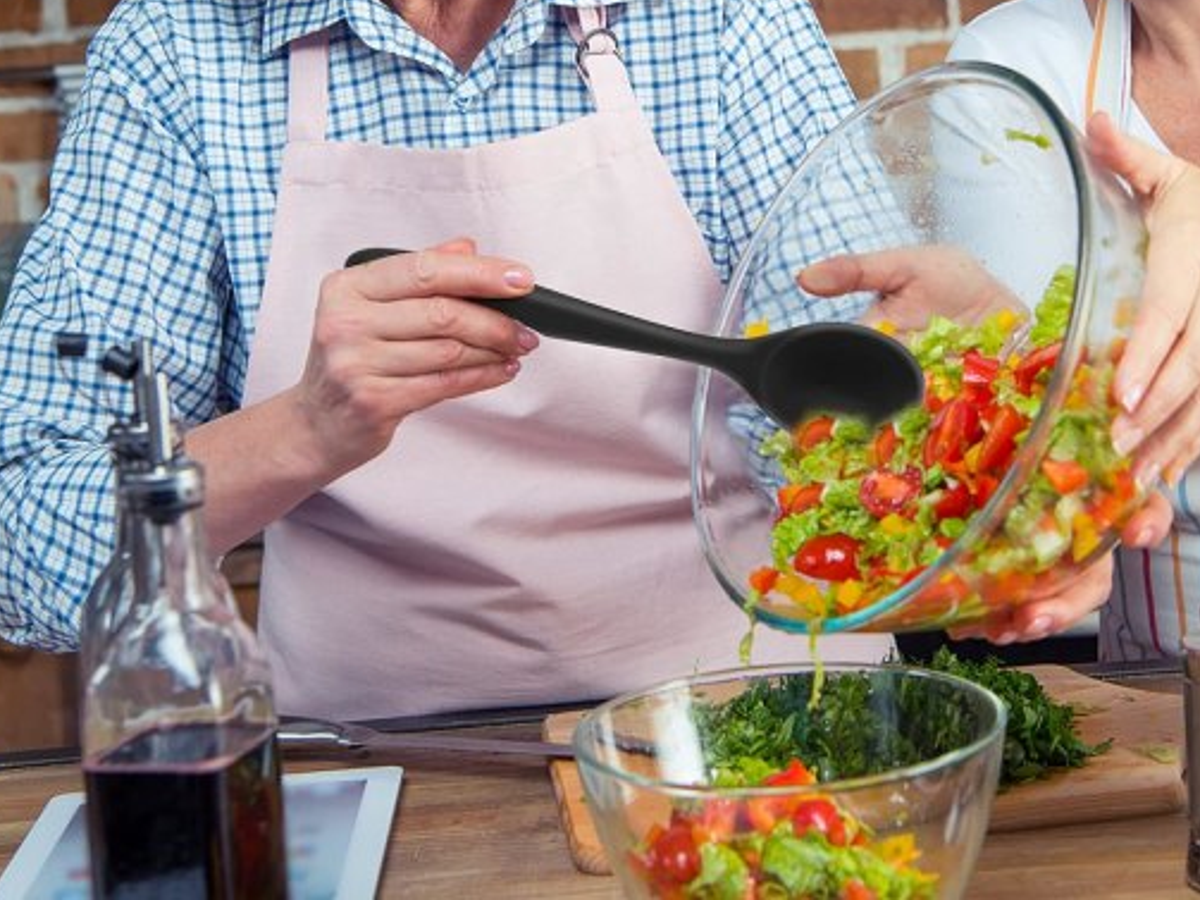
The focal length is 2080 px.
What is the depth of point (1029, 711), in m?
1.113
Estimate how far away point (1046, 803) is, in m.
1.088
